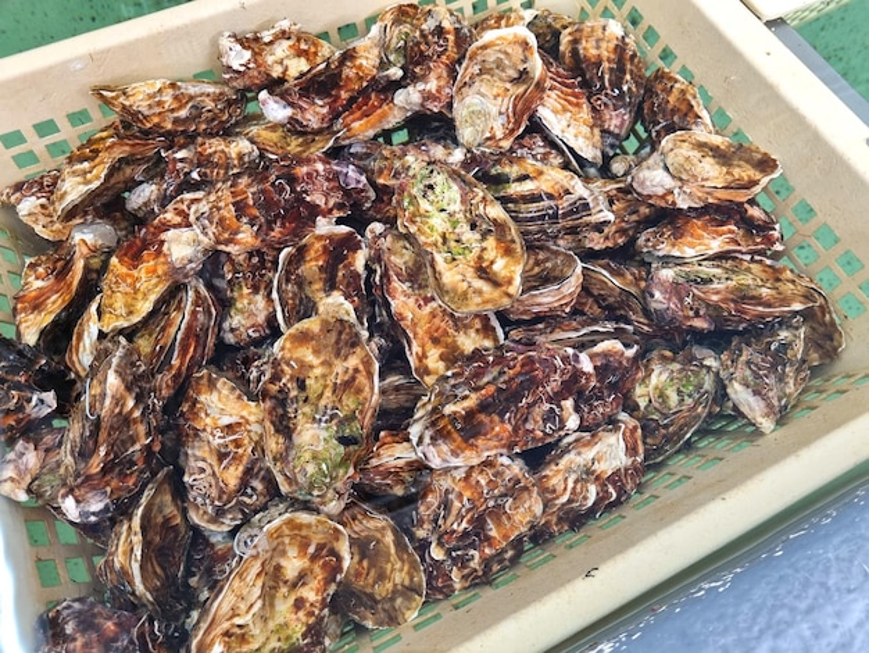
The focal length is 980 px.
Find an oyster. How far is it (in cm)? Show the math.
Position in the image: (318, 404)
Edges: (310, 499), (332, 296)
Span in pixels = sqrt((332 - 310)^2 + (499 - 296)^2) = 204 px
True span: about 10.5 cm
Depth = focal length * true span / span in pixels = 980 * 10.5 / 204 = 50.4 cm
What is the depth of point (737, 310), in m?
0.553
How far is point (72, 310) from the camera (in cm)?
56.4
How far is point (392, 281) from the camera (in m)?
0.543
